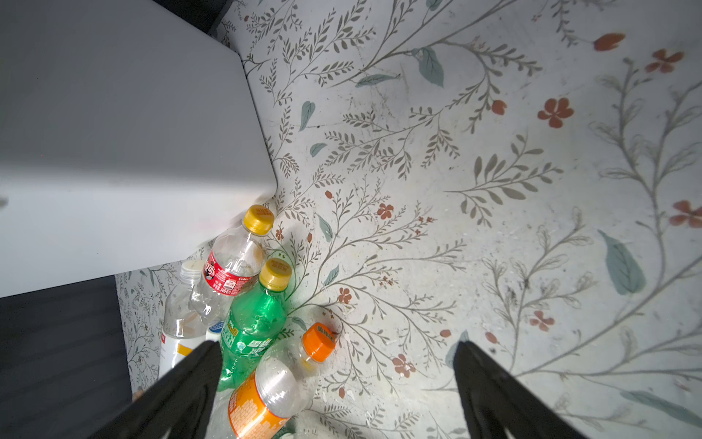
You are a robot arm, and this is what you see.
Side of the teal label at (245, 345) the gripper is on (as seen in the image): right
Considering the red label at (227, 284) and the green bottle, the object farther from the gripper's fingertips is the red label.
